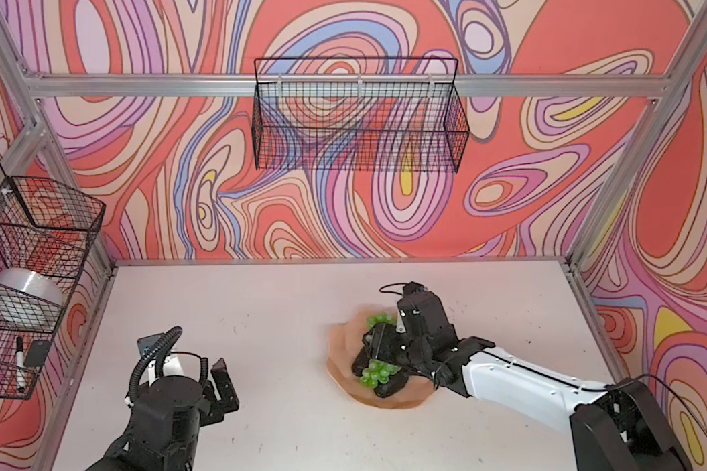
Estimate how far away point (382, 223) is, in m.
1.206
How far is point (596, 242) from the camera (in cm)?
121.1
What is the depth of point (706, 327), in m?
0.855
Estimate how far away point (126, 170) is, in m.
1.069
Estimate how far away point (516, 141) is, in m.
1.046
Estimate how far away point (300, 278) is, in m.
1.248
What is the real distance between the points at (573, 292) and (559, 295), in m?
0.039
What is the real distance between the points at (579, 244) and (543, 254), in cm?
8.8
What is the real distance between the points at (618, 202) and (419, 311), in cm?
70.9
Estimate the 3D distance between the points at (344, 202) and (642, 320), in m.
0.687
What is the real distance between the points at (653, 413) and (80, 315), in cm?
112.1
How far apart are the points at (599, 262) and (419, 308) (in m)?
0.723
